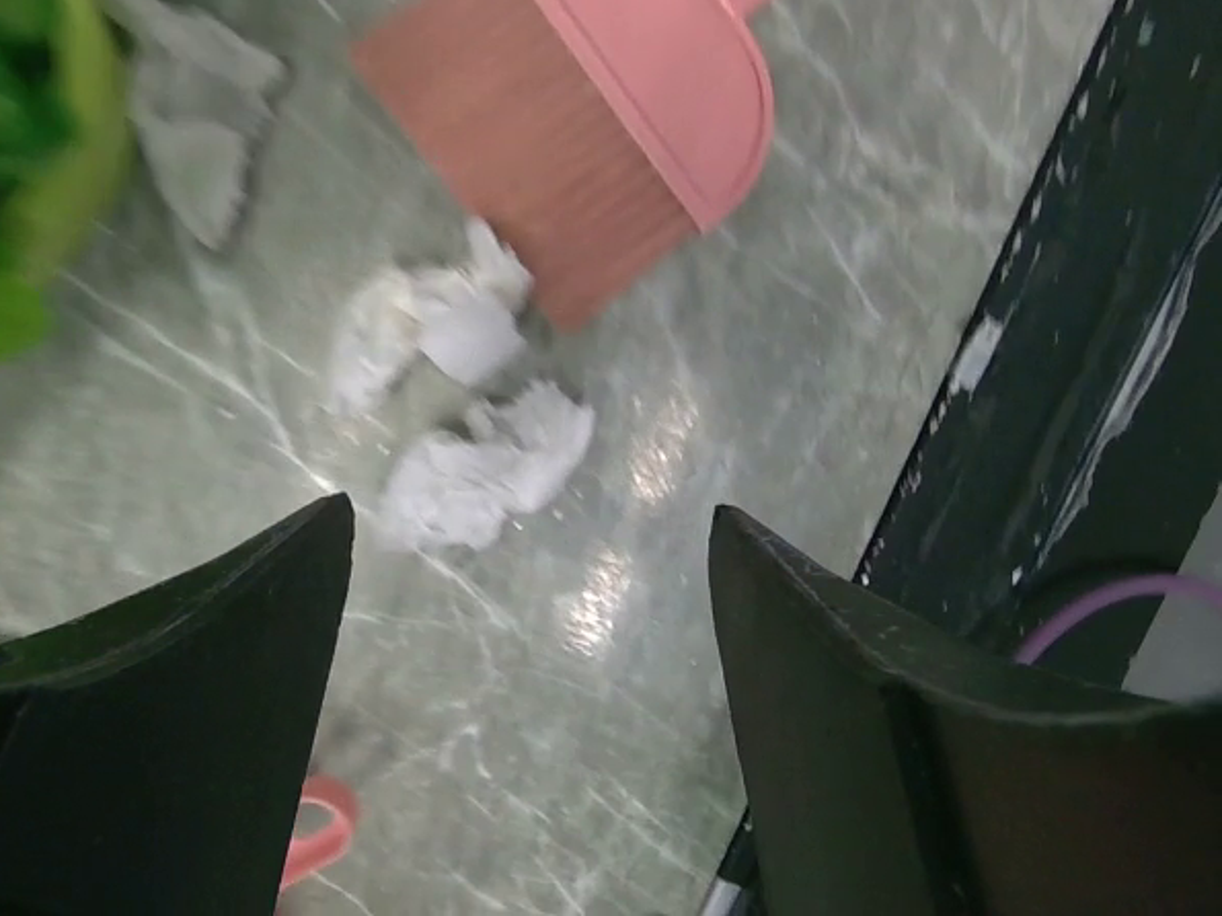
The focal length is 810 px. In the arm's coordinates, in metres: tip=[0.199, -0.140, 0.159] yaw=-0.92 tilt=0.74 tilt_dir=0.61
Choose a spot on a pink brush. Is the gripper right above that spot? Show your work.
Pink brush: at (580, 79)
Going straight down, the gripper lands at: (534, 425)
Offset right in the picture ≈ 0.015 m
Offset up in the picture ≈ 0.119 m
Picture right, in the arm's axes = (cos(yaw), sin(yaw)) = (cos(-0.92), sin(-0.92)) = (0.606, -0.796)
Picture up, in the arm's axes = (-sin(yaw), cos(yaw)) = (0.796, 0.606)
Move = offset right × picture right + offset up × picture up = 0.015 × (0.606, -0.796) + 0.119 × (0.796, 0.606) = (0.104, 0.060) m
Target = tip + move = (0.199, -0.140) + (0.104, 0.060) = (0.303, -0.080) m
Distance to move = √(0.104² + 0.060²) = 0.120 m
Lined up (within 0.02 m)? 0.120 ≥ 0.02, so no
